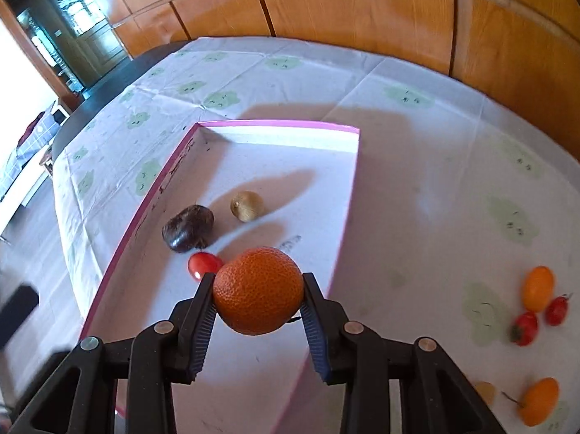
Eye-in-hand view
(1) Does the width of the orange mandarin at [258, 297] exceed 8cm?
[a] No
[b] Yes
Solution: a
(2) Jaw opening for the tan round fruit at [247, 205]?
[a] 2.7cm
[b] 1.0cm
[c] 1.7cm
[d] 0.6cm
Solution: a
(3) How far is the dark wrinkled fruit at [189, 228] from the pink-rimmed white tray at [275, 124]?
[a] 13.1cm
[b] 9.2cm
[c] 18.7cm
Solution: a
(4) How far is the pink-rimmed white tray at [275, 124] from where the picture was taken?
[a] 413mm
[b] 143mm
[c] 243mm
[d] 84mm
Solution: c
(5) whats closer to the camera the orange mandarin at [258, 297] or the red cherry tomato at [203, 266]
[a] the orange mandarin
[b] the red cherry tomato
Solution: a
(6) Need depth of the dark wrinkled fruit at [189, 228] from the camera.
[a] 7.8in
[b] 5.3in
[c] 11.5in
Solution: a
